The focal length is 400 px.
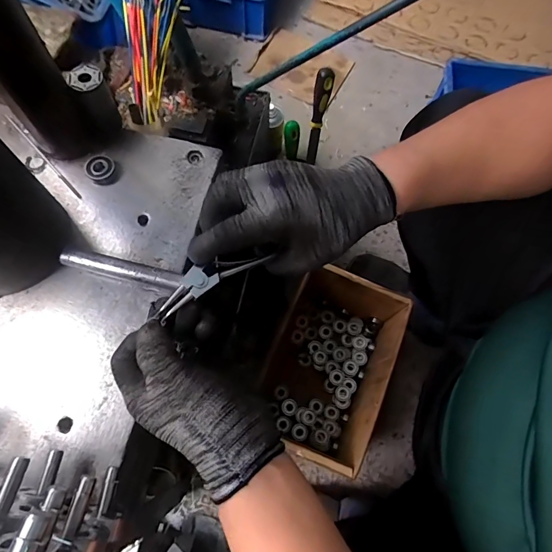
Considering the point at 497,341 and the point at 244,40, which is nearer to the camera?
the point at 497,341

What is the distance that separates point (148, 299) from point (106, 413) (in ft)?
0.389

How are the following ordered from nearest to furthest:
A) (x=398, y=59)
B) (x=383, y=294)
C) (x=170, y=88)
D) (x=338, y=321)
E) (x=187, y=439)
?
(x=187, y=439) < (x=170, y=88) < (x=383, y=294) < (x=338, y=321) < (x=398, y=59)

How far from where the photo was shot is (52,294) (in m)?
0.421

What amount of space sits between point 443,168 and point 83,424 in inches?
16.15

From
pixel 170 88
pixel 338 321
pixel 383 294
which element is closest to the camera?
pixel 170 88

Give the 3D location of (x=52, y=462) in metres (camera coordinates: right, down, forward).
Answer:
(-0.189, 0.158, 0.336)

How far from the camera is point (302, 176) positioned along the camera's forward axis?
1.069ft

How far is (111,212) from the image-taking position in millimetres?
459

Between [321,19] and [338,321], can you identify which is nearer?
[338,321]

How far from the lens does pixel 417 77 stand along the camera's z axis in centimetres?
116.6

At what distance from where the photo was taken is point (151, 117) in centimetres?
55.7

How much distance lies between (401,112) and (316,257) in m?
0.933

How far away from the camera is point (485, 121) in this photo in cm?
36.0

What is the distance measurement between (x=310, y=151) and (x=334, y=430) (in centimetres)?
55.7

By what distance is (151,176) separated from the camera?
1.568ft

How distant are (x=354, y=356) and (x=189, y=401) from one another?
593 mm

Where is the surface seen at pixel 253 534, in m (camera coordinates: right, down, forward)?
(-0.015, 0.173, 0.266)

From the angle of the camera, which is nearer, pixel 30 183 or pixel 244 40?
pixel 30 183

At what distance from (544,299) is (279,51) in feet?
3.473

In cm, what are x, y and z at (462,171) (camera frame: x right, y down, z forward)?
(17.4, -9.8, 37.0)

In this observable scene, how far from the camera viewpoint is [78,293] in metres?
0.422

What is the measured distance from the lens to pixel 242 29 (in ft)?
3.818
